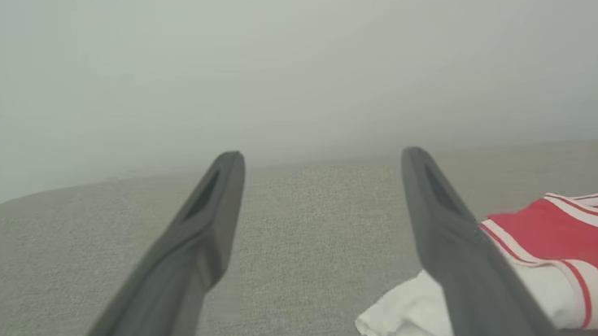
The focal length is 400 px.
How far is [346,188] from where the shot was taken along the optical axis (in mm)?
385

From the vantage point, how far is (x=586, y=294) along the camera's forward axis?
211 millimetres

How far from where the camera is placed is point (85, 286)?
0.311m

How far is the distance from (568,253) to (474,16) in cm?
37.8

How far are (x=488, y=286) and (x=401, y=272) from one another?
8.93 inches

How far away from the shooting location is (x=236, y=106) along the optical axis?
576mm

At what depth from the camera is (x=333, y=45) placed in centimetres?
53.2

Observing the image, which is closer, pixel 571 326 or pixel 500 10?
pixel 571 326

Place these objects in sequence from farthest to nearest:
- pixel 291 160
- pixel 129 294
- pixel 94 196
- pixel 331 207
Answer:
pixel 291 160 > pixel 94 196 > pixel 331 207 > pixel 129 294

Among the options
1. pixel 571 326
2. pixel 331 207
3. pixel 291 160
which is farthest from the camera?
pixel 291 160

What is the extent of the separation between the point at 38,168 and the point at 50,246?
0.323m

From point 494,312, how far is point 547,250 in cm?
24.2

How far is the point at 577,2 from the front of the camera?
0.502m

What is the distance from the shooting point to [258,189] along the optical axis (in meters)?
0.403

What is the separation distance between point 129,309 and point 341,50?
20.02 inches

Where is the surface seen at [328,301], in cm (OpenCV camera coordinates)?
(2.0, 8.7, 26.8)

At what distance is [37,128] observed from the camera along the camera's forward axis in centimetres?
59.2

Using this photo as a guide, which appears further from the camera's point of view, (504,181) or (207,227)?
(504,181)

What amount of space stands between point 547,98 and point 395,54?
26.0 centimetres

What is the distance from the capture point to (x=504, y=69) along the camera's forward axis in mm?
551

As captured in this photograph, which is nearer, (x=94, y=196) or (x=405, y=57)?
(x=94, y=196)

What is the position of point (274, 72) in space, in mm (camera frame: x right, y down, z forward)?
(-33, -132, 551)

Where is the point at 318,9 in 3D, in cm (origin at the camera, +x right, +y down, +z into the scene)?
(2.5, -20.7, 50.7)
